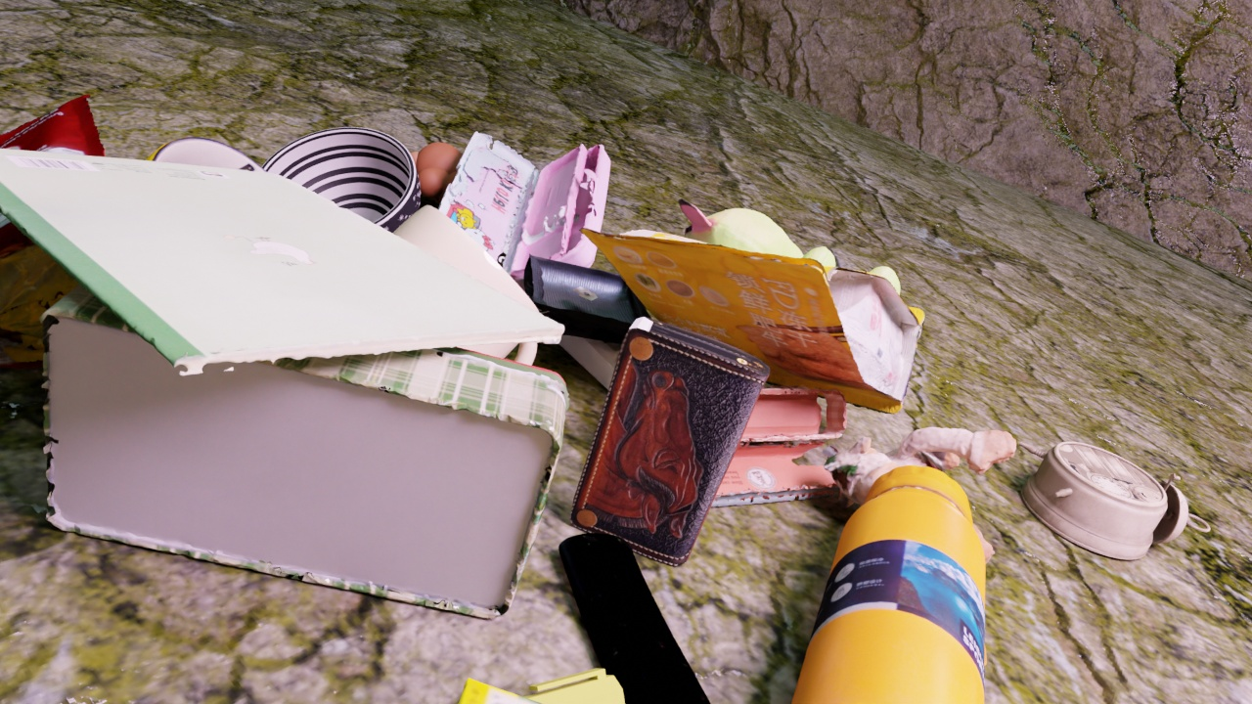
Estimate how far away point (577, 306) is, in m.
0.657
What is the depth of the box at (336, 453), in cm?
38.5
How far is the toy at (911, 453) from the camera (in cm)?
56.7
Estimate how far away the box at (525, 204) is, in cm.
80.2
